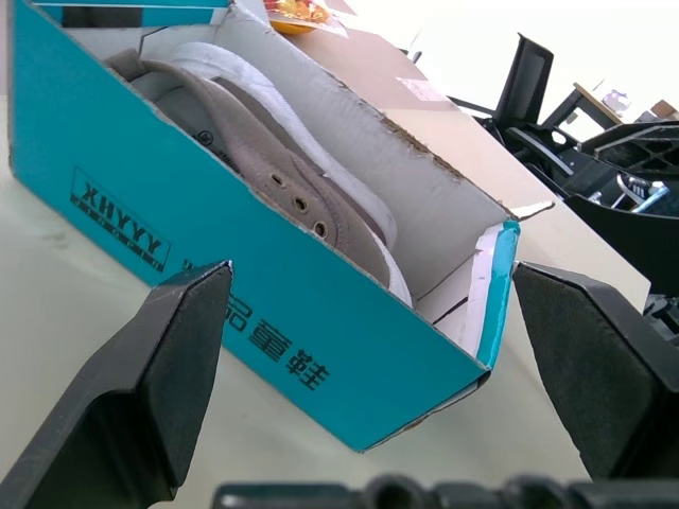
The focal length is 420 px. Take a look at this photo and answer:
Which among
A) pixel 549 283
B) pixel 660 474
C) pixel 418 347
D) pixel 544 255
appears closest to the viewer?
pixel 660 474

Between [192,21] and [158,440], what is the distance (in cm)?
23.6

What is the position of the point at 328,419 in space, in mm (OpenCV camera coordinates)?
(-4, 74, 189)

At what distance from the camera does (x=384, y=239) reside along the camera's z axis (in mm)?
241

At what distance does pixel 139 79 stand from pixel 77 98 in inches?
2.69

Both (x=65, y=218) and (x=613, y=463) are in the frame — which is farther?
(x=65, y=218)

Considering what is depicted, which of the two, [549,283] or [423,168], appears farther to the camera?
[423,168]

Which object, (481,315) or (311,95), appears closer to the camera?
(481,315)

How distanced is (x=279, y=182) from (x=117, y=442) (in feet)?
0.489

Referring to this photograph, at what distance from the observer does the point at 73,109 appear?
15.4 centimetres

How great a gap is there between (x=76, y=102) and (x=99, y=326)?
0.088 m

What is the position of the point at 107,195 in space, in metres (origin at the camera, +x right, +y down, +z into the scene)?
(-0.096, -0.025, 0.173)

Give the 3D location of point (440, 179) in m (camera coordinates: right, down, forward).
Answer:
(0.062, -0.046, 0.252)

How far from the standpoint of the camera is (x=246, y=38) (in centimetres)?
26.0

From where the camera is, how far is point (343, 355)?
164 mm

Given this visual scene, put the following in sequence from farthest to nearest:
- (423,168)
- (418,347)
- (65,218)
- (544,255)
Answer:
(544,255), (423,168), (65,218), (418,347)

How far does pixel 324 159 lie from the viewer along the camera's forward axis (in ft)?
0.759

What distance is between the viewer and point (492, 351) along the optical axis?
0.147m

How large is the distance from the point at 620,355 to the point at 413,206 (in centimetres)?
20.1

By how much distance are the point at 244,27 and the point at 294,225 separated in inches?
7.17

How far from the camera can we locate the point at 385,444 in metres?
0.203

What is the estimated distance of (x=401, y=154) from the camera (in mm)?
255

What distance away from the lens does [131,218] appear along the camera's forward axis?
6.87 inches
